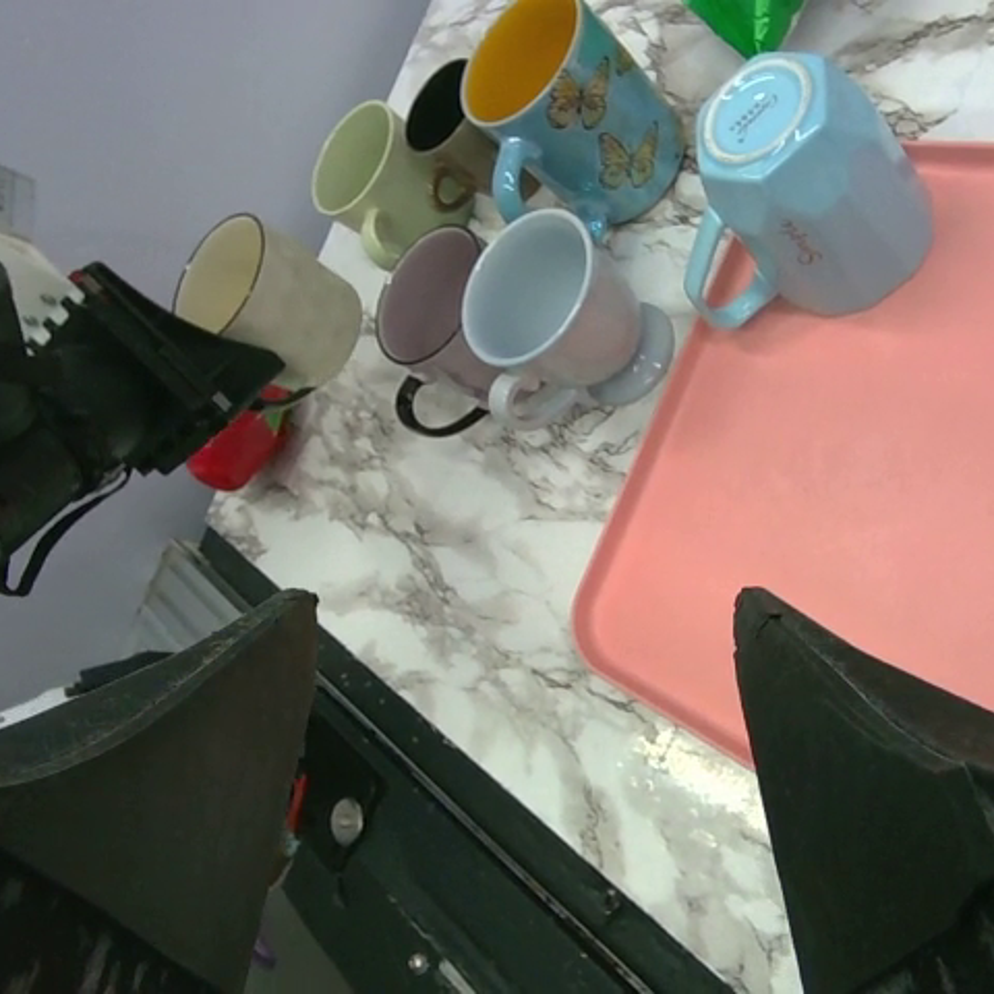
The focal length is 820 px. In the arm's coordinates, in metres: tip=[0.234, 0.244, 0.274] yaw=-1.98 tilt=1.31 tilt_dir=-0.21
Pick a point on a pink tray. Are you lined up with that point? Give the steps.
Pink tray: pixel (912, 466)
Spot straight below the gripper: (914, 722)
Offset right in the picture ≈ 0.019 m
Offset up in the picture ≈ 0.111 m
Picture right, in the arm's axes = (cos(yaw), sin(yaw)) = (cos(-1.98), sin(-1.98)) = (-0.398, -0.917)
Picture up, in the arm's axes = (-sin(yaw), cos(yaw)) = (0.917, -0.398)
Move = offset right · picture right + offset up · picture up = 0.019 · (-0.398, -0.917) + 0.111 · (0.917, -0.398) = (0.094, -0.062) m
Target = tip + move = (0.234, 0.244) + (0.094, -0.062) = (0.328, 0.182) m
Distance to move = √(0.094² + (-0.062)²) = 0.113 m
Lined up (within 0.02 m)? 0.113 ≥ 0.02, so no
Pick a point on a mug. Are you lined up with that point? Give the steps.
Mug: pixel (806, 170)
Spot straight below the gripper: (914, 722)
Offset right in the picture ≈ 0.021 m, ignoring height (the point only appears left of the landing spot because of the viewpoint)
Offset up in the picture ≈ 0.203 m
Picture right, in the arm's axes = (cos(yaw), sin(yaw)) = (cos(-1.98), sin(-1.98)) = (-0.398, -0.917)
Picture up, in the arm's axes = (-sin(yaw), cos(yaw)) = (0.917, -0.398)
Move = offset right · picture right + offset up · picture up = 0.021 · (-0.398, -0.917) + 0.203 · (0.917, -0.398) = (0.178, -0.100) m
Target = tip + move = (0.234, 0.244) + (0.178, -0.100) = (0.412, 0.144) m
Distance to move = √(0.178² + (-0.100)²) = 0.204 m
Lined up (within 0.02 m)? 0.204 ≥ 0.02, so no
